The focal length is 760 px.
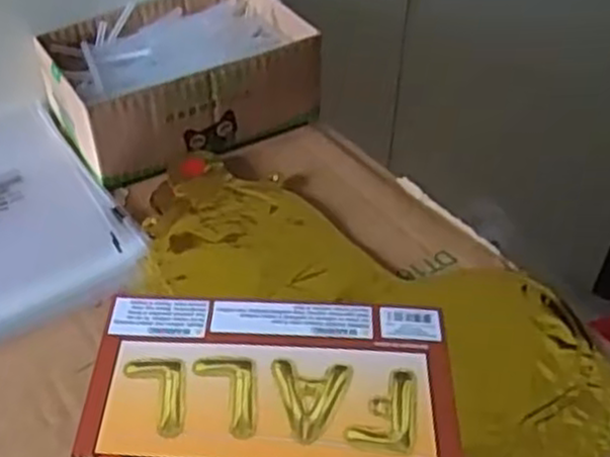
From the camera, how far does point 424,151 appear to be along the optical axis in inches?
44.81

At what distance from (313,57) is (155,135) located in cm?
13.0

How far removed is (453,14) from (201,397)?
0.830 meters

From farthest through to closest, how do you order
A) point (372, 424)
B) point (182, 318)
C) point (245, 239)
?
point (245, 239) > point (182, 318) > point (372, 424)

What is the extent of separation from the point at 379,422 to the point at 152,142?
0.842ft

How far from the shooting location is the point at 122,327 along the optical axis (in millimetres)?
439

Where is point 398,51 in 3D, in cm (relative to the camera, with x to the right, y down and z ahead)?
(9.4, -18.5, 83.4)

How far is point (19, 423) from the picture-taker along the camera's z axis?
0.391m

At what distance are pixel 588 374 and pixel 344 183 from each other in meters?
0.201

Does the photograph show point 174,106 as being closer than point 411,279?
No

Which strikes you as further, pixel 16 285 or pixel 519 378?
pixel 16 285

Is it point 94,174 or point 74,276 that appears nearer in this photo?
point 74,276

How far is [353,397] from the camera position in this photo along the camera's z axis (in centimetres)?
40.5

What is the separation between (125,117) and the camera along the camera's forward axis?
515 mm

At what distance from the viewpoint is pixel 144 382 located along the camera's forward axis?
0.410 metres

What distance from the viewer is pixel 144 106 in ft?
1.691

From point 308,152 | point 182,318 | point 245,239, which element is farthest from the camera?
point 308,152

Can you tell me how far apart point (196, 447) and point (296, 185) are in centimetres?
22.0

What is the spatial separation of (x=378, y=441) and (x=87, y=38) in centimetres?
38.9

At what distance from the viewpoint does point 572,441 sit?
398 mm

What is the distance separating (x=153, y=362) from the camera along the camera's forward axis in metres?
0.419

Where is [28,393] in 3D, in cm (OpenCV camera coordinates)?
(-15.4, 9.3, 40.6)

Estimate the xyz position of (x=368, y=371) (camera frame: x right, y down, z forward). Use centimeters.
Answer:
(3.3, 7.7, 41.8)
